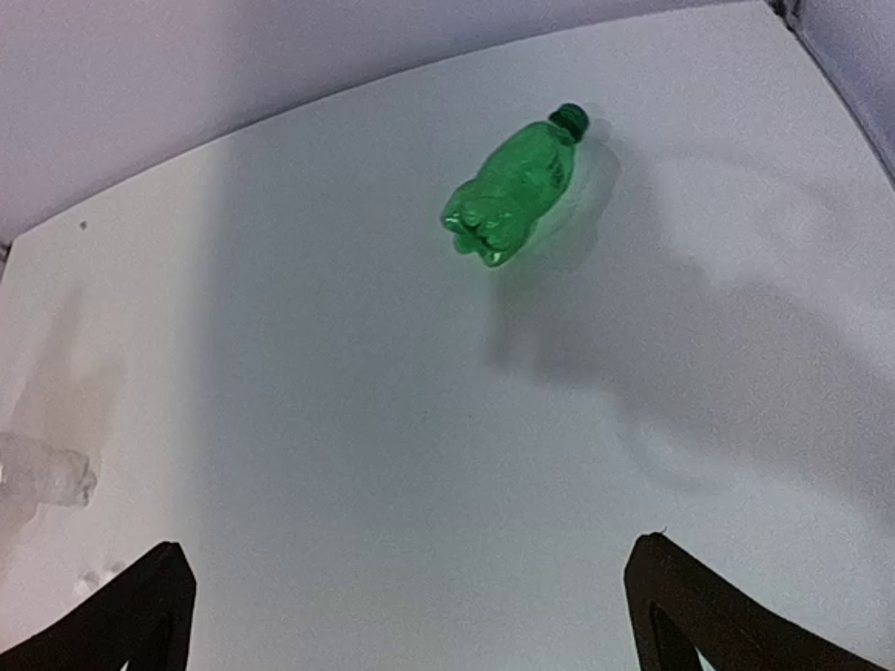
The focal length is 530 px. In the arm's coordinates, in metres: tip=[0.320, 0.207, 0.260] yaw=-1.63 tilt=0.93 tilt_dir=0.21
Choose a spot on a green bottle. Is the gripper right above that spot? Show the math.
Green bottle: at (491, 215)
Spot straight below the gripper: (543, 546)
Gap right in the image ≈ -0.006 m
Gap up in the image ≈ 0.212 m
Image right, in the arm's axes = (cos(yaw), sin(yaw)) = (cos(-1.63), sin(-1.63)) = (-0.059, -0.998)
Image up, in the arm's axes = (-sin(yaw), cos(yaw)) = (0.998, -0.059)
Move = gap right × image right + gap up × image up = -0.006 × (-0.059, -0.998) + 0.212 × (0.998, -0.059) = (0.212, -0.007) m
Goal = tip + move = (0.320, 0.207) + (0.212, -0.007) = (0.532, 0.200) m
Length of the move = √(0.212² + (-0.007)²) = 0.212 m
Lined up (within 0.02 m)? 0.212 ≥ 0.02, so no
